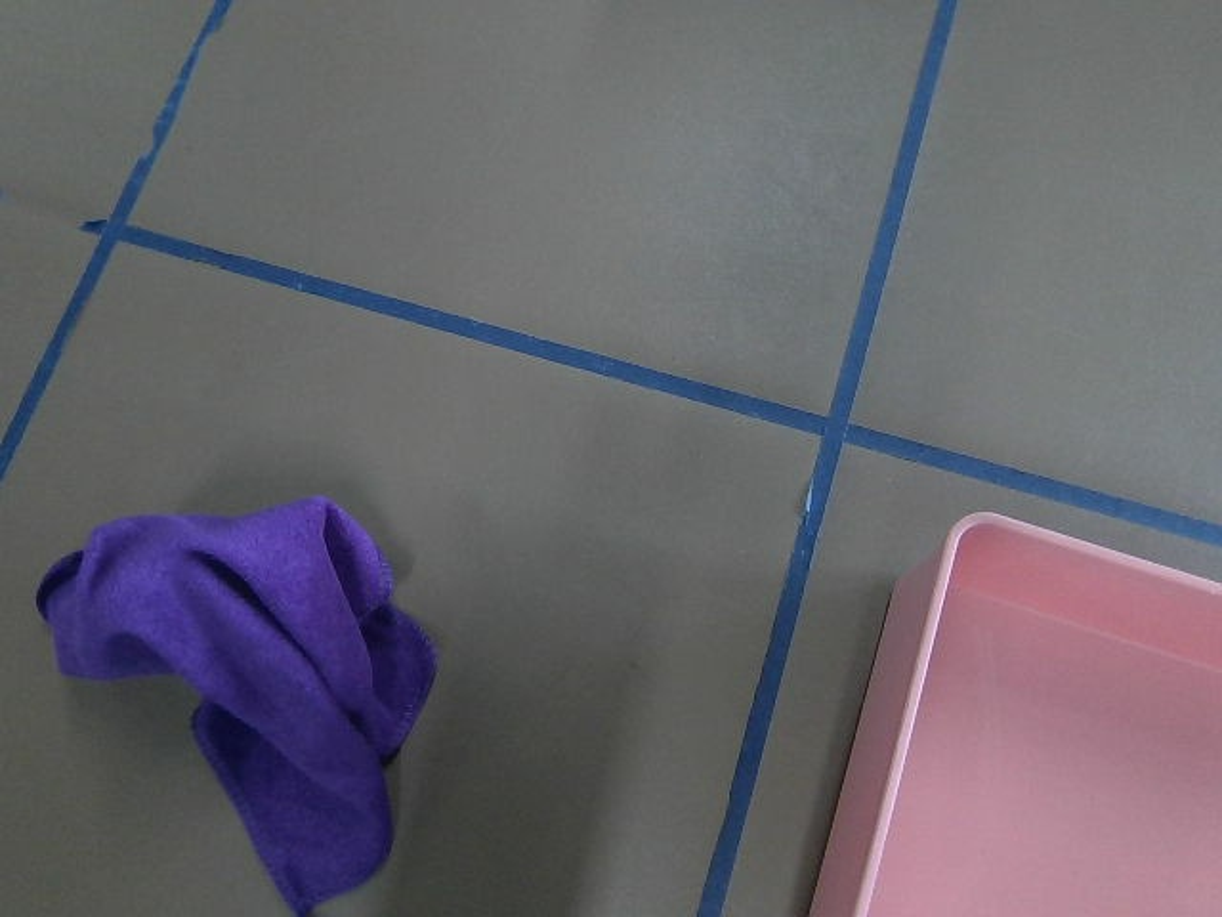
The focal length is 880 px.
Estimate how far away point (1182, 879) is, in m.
0.381
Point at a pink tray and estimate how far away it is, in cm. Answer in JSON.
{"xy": [1033, 774], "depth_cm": 39.5}
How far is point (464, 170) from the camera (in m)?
0.484
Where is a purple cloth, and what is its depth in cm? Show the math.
Location: (264, 606)
Opposite edges: (133, 518), (383, 776)
Size in the image = sqrt((383 - 133)^2 + (776 - 518)^2) = 359 px
Actual size: about 15.3 cm
Depth = focal length * actual size / size in the image = 880 * 15.3 / 359 = 37.5 cm
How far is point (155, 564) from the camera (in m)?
0.330
